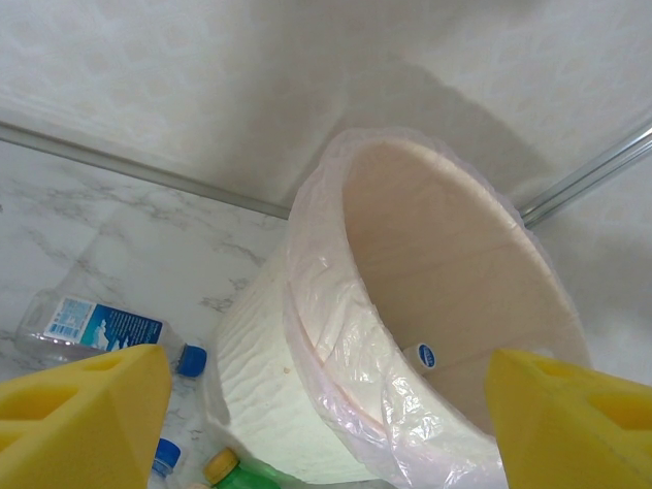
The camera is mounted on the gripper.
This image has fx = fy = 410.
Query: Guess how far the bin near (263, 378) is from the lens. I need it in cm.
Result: 30.7 centimetres.
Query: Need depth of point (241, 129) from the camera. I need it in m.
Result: About 0.538 metres.
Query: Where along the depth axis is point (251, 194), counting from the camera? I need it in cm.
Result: I'd say 65.3 centimetres.
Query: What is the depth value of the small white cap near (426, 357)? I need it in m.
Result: Roughly 0.424 metres from the viewpoint.
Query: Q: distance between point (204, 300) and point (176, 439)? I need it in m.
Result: Roughly 0.158 metres in a straight line.
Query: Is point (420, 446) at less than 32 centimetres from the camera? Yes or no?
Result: Yes.
